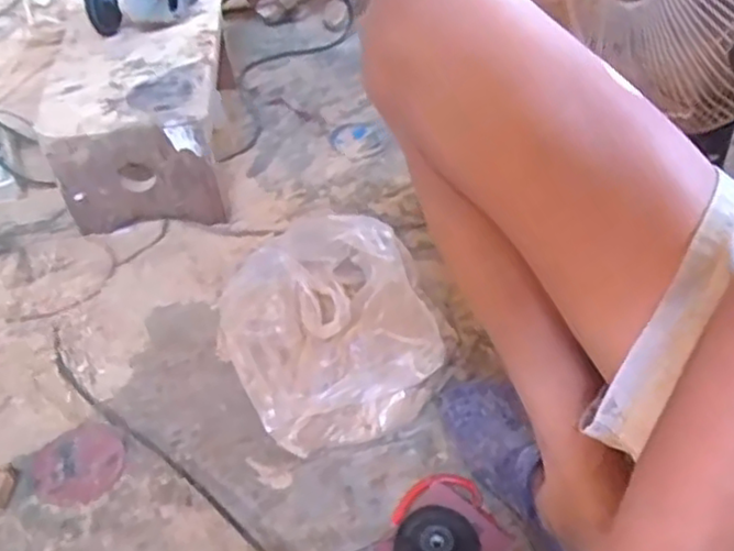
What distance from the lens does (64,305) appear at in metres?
0.975

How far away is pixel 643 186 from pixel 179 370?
653 millimetres

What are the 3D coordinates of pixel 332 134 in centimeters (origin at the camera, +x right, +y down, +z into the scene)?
(-5.9, -24.1, 124.9)

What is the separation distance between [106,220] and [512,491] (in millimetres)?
697

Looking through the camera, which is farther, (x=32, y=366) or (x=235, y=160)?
(x=235, y=160)

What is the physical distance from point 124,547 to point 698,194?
639mm

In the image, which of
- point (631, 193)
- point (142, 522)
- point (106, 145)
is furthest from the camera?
point (106, 145)

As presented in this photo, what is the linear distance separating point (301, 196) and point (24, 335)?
443 millimetres

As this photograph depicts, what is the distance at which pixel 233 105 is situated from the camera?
1310 millimetres

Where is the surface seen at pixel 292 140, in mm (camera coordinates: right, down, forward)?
(-126, -229, 1239)

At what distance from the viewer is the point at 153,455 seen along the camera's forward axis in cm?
83.4

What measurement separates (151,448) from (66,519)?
123 millimetres

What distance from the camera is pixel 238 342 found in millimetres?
849

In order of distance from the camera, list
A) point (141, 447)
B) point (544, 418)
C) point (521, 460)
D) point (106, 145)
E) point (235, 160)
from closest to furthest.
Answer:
point (544, 418) < point (521, 460) < point (141, 447) < point (106, 145) < point (235, 160)

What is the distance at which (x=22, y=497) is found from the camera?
0.806 metres

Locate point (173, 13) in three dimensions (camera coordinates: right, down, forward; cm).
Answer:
(-29.1, -39.2, 110.3)

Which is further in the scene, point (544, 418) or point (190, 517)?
point (190, 517)

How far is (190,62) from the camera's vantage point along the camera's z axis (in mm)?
1055

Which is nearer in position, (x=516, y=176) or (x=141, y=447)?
(x=516, y=176)

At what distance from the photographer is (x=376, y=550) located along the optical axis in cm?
71.4

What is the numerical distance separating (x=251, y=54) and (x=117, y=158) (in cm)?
57.7

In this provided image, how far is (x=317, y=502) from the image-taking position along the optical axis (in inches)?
30.25

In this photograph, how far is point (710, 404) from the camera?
0.369m
